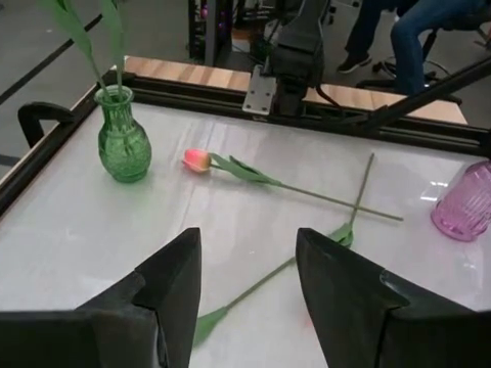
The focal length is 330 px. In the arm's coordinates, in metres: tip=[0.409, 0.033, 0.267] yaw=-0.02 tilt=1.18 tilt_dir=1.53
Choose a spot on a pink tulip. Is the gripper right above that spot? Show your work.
Pink tulip: pixel (196, 159)
Spot straight below the gripper: below the image
Offset right in the image ≈ -0.033 m
Offset up in the image ≈ 0.334 m
Image right, in the arm's axes = (cos(yaw), sin(yaw)) = (cos(-0.02), sin(-0.02)) = (1.000, -0.020)
Image up, in the arm's axes = (-sin(yaw), cos(yaw)) = (0.020, 1.000)
Move = offset right × image right + offset up × image up = -0.033 × (1.000, -0.020) + 0.334 × (0.020, 1.000) = (-0.026, 0.335) m
Goal = tip + move = (0.409, 0.033) + (-0.026, 0.335) = (0.383, 0.368) m
Distance to move = √((-0.026)² + 0.335²) = 0.336 m
Lined up (within 0.02 m)? 0.336 ≥ 0.02, so no
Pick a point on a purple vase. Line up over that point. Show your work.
Purple vase: pixel (485, 192)
Spot straight below the gripper: below the image
Offset right in the image ≈ 0.326 m
Offset up in the image ≈ 0.226 m
Image right, in the arm's axes = (cos(yaw), sin(yaw)) = (cos(-0.02), sin(-0.02)) = (1.000, -0.020)
Image up, in the arm's axes = (-sin(yaw), cos(yaw)) = (0.020, 1.000)
Move = offset right × image right + offset up × image up = 0.326 × (1.000, -0.020) + 0.226 × (0.020, 1.000) = (0.331, 0.219) m
Goal = tip + move = (0.409, 0.033) + (0.331, 0.219) = (0.740, 0.252) m
Distance to move = √(0.331² + 0.219²) = 0.397 m
Already lined up (within 0.02 m)? 0.397 ≥ 0.02, so no
